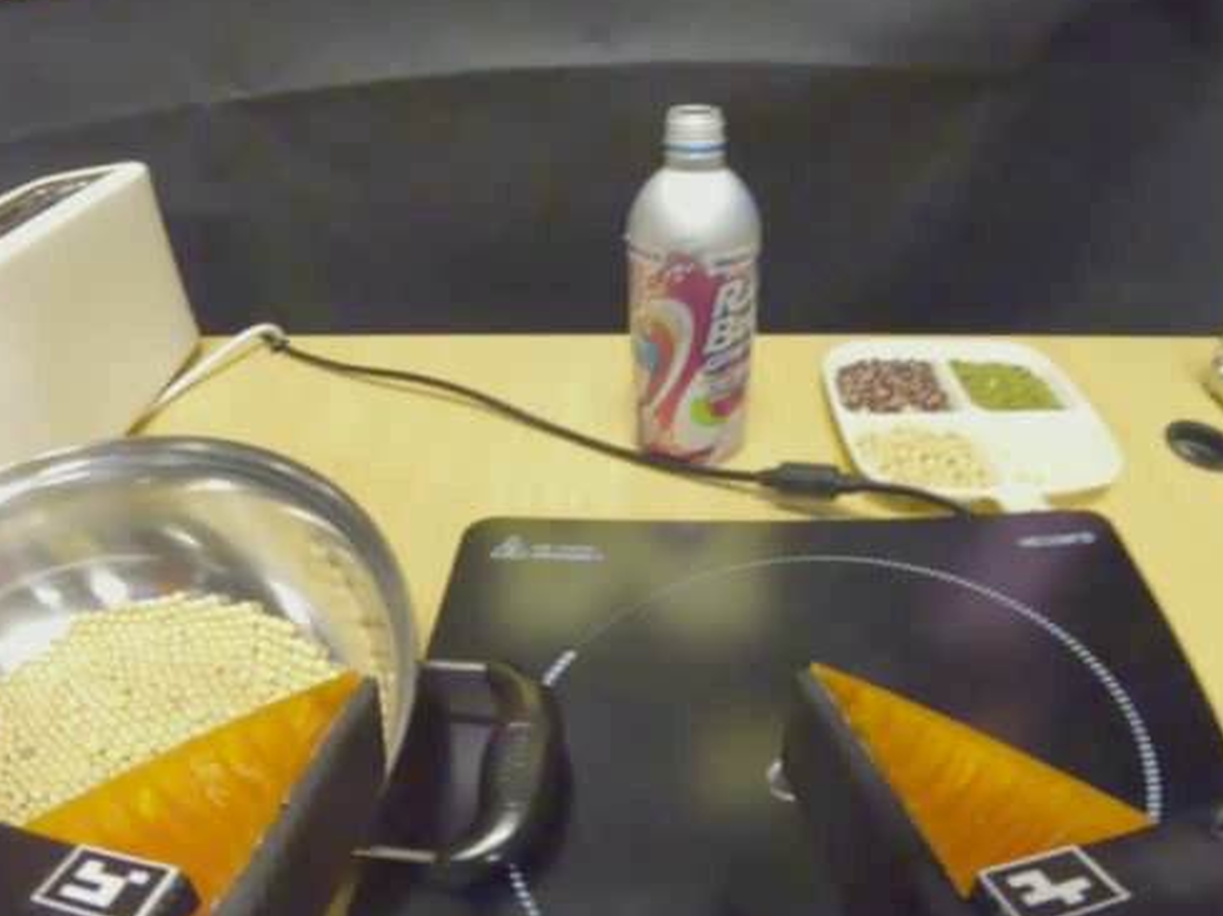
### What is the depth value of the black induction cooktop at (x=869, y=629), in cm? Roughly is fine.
26 cm

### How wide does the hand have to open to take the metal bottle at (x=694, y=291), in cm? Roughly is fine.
6 cm

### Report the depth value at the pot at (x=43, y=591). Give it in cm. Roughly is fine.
29 cm

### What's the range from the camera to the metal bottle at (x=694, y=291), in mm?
377 mm

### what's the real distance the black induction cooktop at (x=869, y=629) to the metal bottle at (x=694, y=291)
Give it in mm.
194 mm

